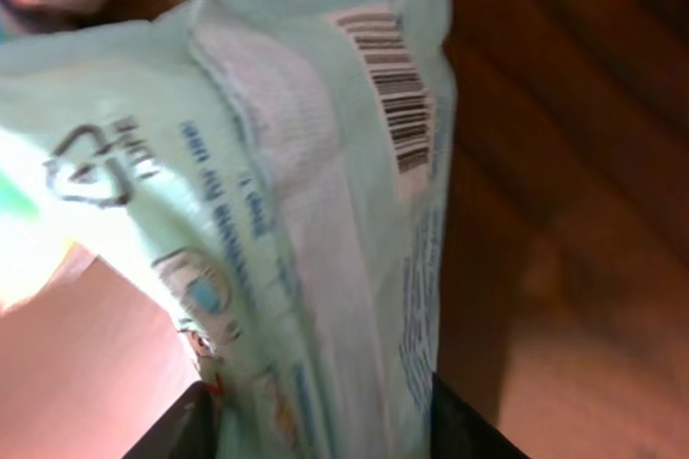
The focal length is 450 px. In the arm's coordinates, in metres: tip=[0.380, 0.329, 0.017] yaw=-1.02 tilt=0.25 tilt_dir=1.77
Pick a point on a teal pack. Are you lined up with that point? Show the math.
Teal pack: at (225, 134)
Spot straight below the gripper: (302, 415)
Offset right in the image ≈ -0.010 m
Offset up in the image ≈ 0.058 m
Image right, in the arm's axes = (cos(yaw), sin(yaw)) = (cos(-1.02), sin(-1.02)) = (0.523, -0.852)
Image up, in the arm's axes = (-sin(yaw), cos(yaw)) = (0.852, 0.523)
Move = offset right × image right + offset up × image up = -0.010 × (0.523, -0.852) + 0.058 × (0.852, 0.523) = (0.044, 0.039) m
New position = tip + move = (0.380, 0.329) + (0.044, 0.039) = (0.424, 0.368) m
Distance to move = √(0.044² + 0.039²) = 0.059 m
Lined up (within 0.02 m)? 0.059 ≥ 0.02, so no
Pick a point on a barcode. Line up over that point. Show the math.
Barcode: at (370, 28)
Spot straight below the gripper: (302, 415)
Offset right in the image ≈ 0.008 m
Offset up in the image ≈ 0.075 m
Image right, in the arm's axes = (cos(yaw), sin(yaw)) = (cos(-1.02), sin(-1.02)) = (0.523, -0.852)
Image up, in the arm's axes = (-sin(yaw), cos(yaw)) = (0.852, 0.523)
Move = offset right × image right + offset up × image up = 0.008 × (0.523, -0.852) + 0.075 × (0.852, 0.523) = (0.068, 0.032) m
New position = tip + move = (0.380, 0.329) + (0.068, 0.032) = (0.448, 0.361) m
Distance to move = √(0.068² + 0.032²) = 0.075 m
Lined up before moving (within 0.02 m)? 0.075 ≥ 0.02, so no
